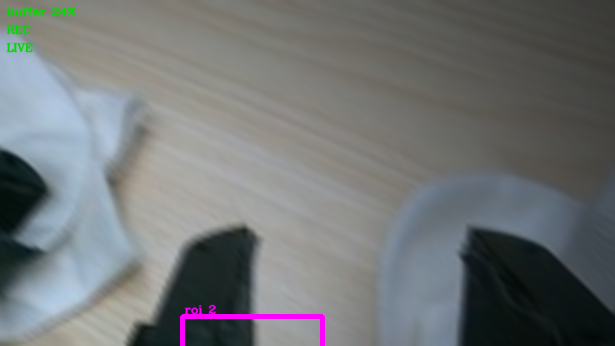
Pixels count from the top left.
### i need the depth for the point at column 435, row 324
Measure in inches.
5.8 in

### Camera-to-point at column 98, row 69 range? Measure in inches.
9.3 in

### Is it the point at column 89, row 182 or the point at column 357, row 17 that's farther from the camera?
The point at column 357, row 17

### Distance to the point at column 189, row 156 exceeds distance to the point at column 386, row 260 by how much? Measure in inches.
2.2 in

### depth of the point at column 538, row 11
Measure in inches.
9.6 in

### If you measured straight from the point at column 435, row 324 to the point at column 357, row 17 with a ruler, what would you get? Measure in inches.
5.2 in

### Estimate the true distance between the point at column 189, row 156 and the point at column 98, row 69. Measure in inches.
2.1 in

